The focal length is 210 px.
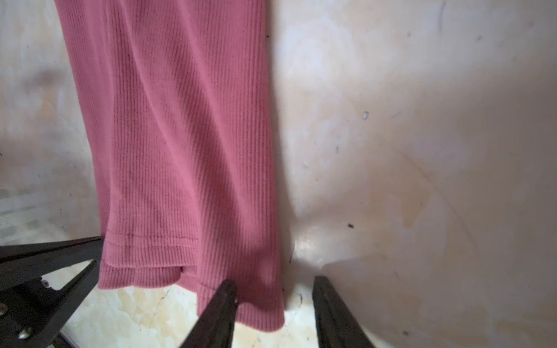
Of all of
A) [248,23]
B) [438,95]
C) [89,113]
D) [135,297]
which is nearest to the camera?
[438,95]

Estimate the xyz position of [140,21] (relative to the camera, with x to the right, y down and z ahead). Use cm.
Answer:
(-7.3, -7.5, 11.0)

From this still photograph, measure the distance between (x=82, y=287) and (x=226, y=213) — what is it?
0.161 metres

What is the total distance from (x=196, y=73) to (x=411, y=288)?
129mm

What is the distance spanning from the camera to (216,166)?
10.7 centimetres

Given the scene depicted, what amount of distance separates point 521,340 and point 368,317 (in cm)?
4.5

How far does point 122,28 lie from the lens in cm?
12.0

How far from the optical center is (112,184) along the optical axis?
5.04 inches

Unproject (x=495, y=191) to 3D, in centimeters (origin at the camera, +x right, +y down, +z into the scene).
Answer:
(6.6, 0.5, 6.8)

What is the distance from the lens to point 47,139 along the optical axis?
21.2cm

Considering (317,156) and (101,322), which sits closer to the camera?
(317,156)

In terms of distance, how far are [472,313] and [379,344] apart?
36 millimetres

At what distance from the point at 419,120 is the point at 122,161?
151mm

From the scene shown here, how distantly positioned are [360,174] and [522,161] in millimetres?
43

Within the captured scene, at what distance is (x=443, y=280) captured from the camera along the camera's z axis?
0.077 meters

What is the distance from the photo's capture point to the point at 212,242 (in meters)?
0.104

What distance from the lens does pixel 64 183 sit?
209 mm

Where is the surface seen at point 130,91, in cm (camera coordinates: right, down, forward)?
(-8.8, -4.5, 12.3)

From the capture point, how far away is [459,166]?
0.070 metres

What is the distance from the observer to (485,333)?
7.4cm

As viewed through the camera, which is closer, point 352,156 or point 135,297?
point 352,156

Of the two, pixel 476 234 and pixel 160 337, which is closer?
pixel 476 234

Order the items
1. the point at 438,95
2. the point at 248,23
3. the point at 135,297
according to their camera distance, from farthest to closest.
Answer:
the point at 135,297 > the point at 248,23 > the point at 438,95
